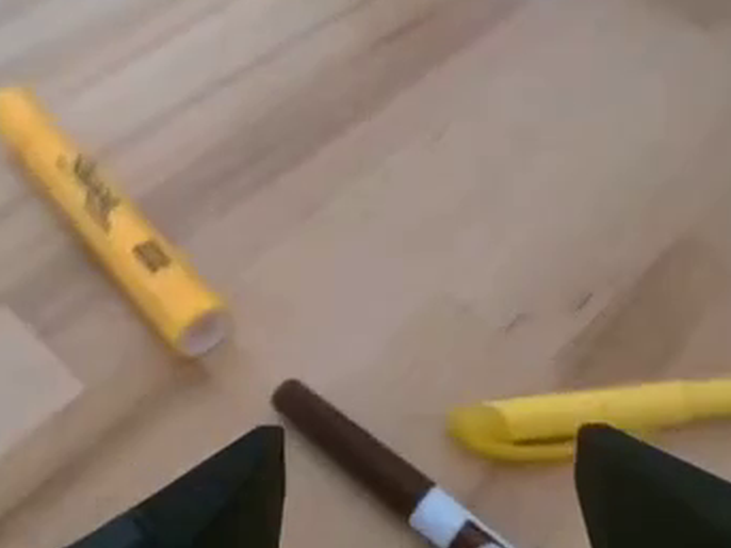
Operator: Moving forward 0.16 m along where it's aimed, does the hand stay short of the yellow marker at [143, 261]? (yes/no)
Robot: no
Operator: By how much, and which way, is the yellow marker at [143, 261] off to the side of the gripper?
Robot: 0.073 m left
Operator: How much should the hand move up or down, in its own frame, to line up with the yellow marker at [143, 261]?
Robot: 0.012 m up
